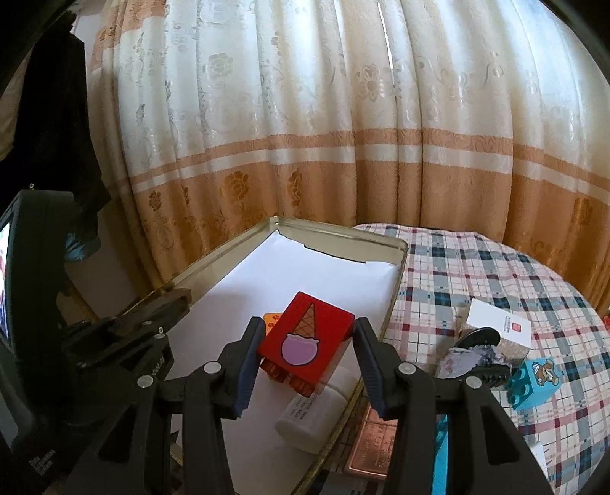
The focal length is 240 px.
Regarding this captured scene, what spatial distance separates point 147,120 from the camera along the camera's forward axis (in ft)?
1.82

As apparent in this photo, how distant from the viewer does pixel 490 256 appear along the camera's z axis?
0.919ft

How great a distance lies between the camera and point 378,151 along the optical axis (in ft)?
1.32

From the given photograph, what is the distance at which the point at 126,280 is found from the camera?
1.05 m

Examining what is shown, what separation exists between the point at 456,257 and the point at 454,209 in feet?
0.46

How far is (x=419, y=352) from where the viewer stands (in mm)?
184

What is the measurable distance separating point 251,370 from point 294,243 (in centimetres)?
26.0

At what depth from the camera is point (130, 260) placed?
96.0 cm

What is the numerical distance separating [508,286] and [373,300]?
198 millimetres

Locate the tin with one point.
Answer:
(400,262)

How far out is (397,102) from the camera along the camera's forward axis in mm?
336

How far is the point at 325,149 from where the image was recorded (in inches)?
18.31

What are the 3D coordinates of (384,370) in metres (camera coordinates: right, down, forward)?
(0.028, 0.039, 0.075)

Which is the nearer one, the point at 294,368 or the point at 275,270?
the point at 294,368

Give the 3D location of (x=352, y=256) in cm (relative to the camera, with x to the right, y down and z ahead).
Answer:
(5.9, -0.8, 30.6)

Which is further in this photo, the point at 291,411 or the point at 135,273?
the point at 135,273

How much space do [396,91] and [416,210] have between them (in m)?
0.24

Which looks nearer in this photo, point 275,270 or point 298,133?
point 275,270
